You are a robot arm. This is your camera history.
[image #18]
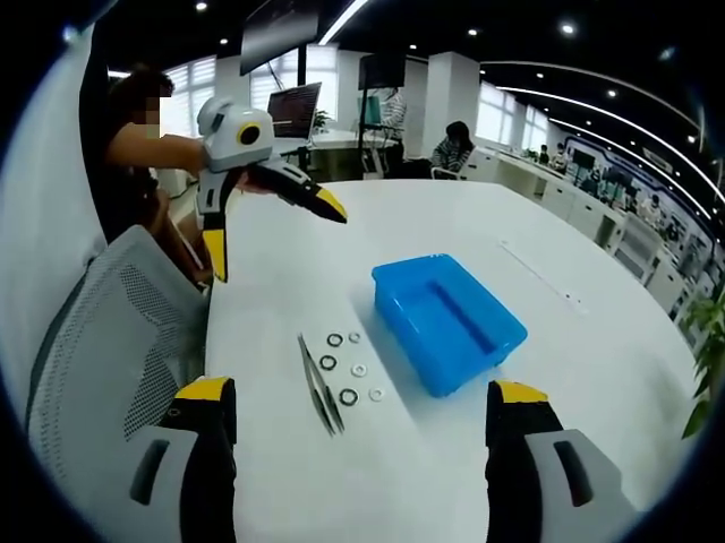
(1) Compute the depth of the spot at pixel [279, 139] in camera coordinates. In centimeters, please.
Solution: 80.3 centimetres.
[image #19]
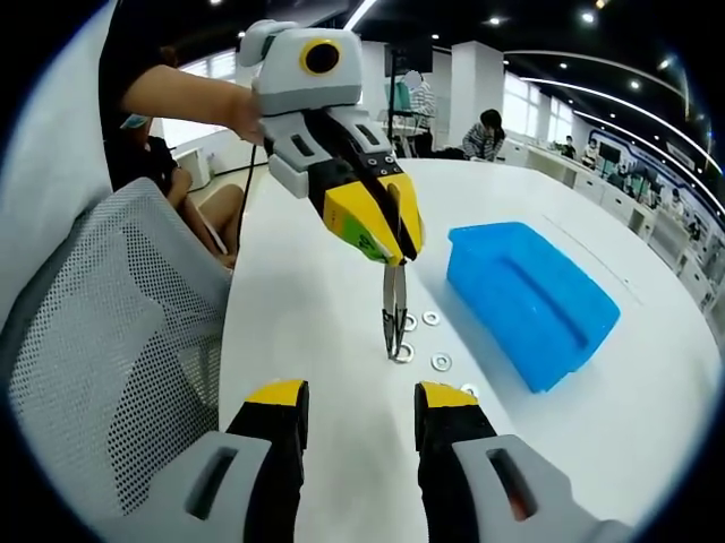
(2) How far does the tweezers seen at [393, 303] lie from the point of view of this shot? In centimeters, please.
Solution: 13.9 centimetres.
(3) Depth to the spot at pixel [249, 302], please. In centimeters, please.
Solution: 21.6 centimetres.
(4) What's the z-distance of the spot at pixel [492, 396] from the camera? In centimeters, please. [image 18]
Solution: 9.3 centimetres.
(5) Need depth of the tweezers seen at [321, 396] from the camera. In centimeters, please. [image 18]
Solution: 20.9 centimetres.
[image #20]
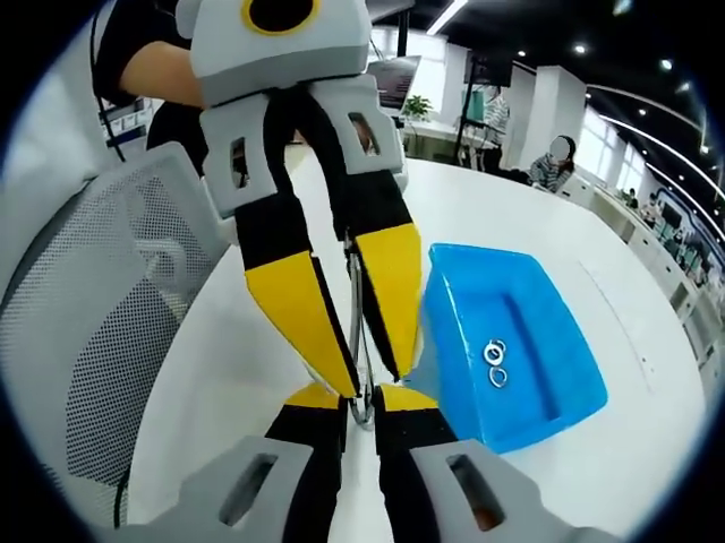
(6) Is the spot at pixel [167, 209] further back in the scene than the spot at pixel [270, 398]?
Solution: Yes.
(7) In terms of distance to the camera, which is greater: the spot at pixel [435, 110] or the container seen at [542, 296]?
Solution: The spot at pixel [435, 110].
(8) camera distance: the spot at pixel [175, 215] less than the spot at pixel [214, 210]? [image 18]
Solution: No.
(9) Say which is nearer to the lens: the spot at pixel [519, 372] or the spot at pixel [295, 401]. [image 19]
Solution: The spot at pixel [295, 401].
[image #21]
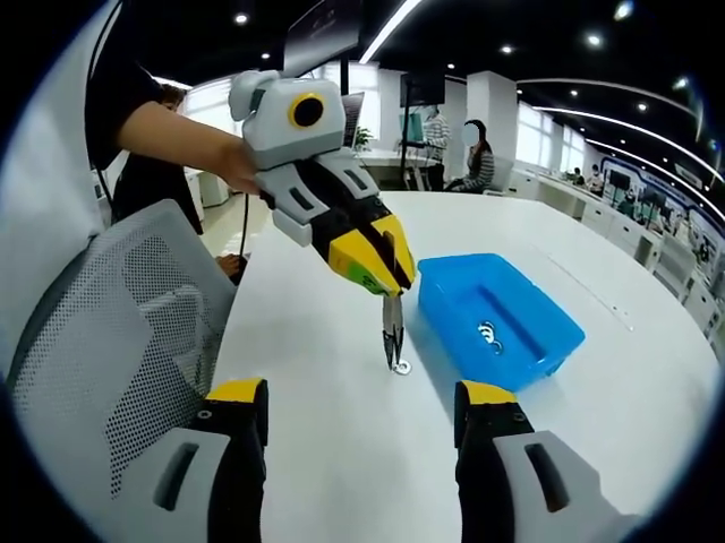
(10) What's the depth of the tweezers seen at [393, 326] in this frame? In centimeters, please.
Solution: 16.4 centimetres.
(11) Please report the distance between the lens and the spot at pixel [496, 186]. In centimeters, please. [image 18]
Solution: 99.1 centimetres.
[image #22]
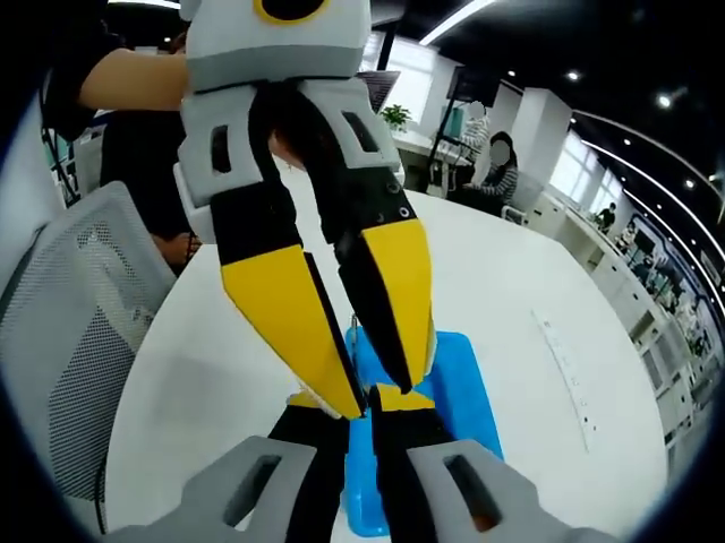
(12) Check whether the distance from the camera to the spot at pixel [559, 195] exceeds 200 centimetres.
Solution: Yes.
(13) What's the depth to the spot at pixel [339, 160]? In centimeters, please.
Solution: 7.3 centimetres.
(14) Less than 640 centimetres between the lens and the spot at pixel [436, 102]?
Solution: Yes.
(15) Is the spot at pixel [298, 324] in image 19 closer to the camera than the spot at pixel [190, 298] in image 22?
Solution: Yes.
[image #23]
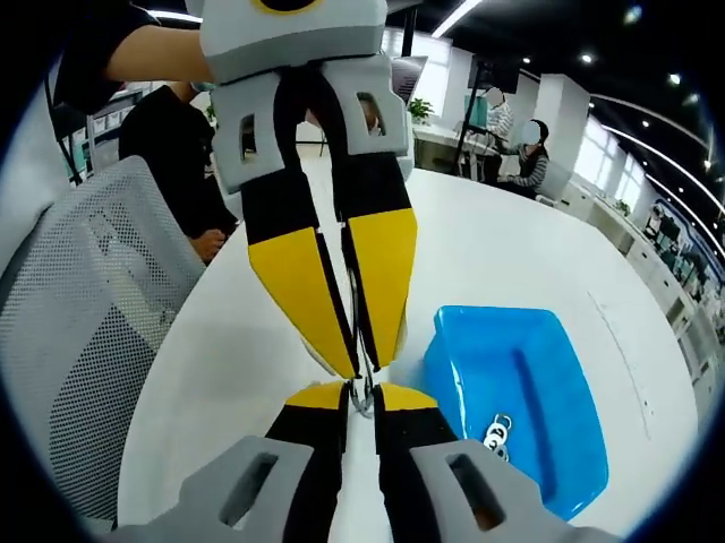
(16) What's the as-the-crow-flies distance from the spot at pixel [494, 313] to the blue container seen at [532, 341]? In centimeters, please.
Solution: 6.7 centimetres.
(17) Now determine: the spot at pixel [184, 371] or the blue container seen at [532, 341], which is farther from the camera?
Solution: The blue container seen at [532, 341].
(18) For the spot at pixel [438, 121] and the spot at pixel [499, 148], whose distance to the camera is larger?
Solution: The spot at pixel [438, 121].
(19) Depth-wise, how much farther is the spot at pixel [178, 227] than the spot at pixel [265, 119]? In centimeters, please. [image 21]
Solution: 10.1 centimetres.
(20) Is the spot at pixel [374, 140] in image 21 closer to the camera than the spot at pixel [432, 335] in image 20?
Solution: No.
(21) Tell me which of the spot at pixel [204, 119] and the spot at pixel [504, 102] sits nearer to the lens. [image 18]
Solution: The spot at pixel [204, 119].
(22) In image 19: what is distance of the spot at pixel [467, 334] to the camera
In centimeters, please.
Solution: 18.7 centimetres.
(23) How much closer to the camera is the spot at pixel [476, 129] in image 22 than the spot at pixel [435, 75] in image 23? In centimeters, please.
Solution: 106.8 centimetres.
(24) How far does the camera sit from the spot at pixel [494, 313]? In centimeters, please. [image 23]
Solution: 15.6 centimetres.
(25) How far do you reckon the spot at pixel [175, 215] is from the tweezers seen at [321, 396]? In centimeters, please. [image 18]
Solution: 339.7 centimetres.
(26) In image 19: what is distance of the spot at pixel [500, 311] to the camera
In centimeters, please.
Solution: 17.0 centimetres.
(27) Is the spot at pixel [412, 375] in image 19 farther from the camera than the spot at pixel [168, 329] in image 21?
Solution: No.
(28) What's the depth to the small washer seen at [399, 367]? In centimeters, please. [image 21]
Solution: 20.1 centimetres.
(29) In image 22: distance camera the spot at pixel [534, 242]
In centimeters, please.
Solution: 67.2 centimetres.
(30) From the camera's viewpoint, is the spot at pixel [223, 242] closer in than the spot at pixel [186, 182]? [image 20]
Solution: No.
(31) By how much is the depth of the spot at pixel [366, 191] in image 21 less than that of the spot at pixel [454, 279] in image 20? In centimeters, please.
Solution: 4.9 centimetres.
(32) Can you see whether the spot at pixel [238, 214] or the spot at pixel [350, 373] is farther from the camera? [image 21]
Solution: The spot at pixel [238, 214].
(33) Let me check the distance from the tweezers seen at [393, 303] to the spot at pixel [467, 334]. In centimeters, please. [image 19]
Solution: 9.2 centimetres.
